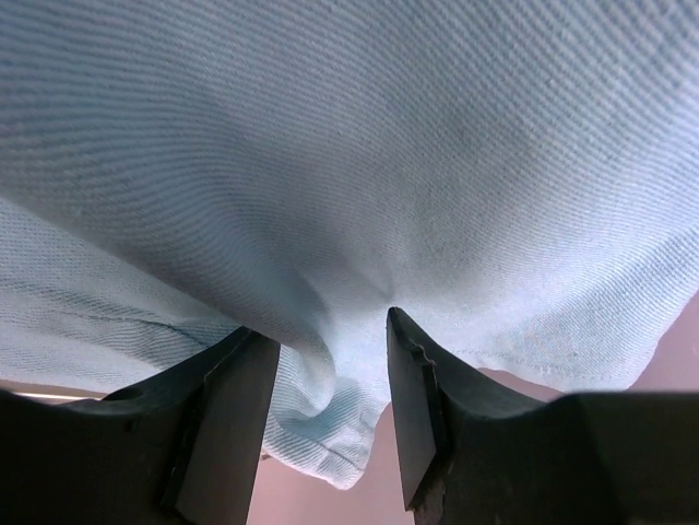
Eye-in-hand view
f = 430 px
the surface at [18, 103] range from camera	63 mm
the surface at [517, 277] camera range	132 mm
camera range to the surface at [144, 403]	67 mm
depth separation the surface at [470, 373] to the surface at [236, 334]	26 mm
sensor-to-surface at [395, 496] distance	270 mm
estimated depth of the surface at [390, 84]	84 mm
